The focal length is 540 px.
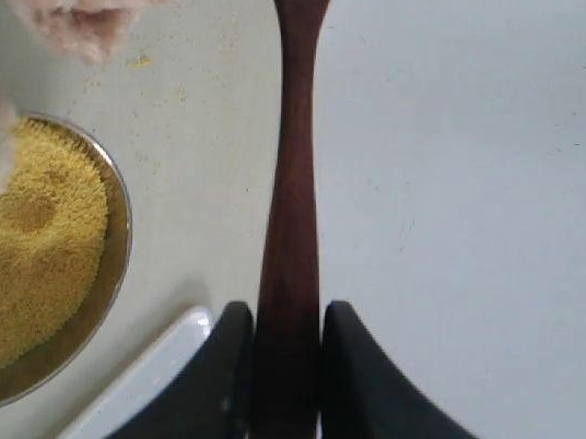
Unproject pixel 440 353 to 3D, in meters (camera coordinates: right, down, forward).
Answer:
(0.139, 0.126, 0.517)

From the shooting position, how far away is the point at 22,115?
24.8 centimetres

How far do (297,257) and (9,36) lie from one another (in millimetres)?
264

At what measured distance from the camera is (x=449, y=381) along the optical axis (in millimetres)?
515

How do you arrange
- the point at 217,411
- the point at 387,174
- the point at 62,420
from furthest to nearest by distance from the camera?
1. the point at 387,174
2. the point at 62,420
3. the point at 217,411

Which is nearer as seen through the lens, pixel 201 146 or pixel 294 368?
pixel 294 368

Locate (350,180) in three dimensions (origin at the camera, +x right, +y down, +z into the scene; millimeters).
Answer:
(58, -39, 541)

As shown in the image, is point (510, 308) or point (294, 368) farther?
point (510, 308)

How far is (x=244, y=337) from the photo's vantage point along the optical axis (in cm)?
9.8

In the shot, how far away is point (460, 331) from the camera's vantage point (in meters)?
0.505

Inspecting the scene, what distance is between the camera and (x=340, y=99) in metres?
0.536

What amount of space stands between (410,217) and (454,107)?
10.9 centimetres

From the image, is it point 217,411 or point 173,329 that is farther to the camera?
point 173,329

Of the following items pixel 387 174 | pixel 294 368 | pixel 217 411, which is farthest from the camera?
pixel 387 174

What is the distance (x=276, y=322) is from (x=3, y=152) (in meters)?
0.089

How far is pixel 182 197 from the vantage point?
0.450 m

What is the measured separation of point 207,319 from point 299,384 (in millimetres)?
416

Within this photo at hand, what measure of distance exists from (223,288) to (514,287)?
0.269 metres

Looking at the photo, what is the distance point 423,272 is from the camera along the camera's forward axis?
515 mm

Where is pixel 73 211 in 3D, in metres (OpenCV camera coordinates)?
(-0.118, -0.005, 0.291)

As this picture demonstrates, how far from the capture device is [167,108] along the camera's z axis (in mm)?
413

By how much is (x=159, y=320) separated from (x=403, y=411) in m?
0.405

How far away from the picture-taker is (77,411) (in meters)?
0.395
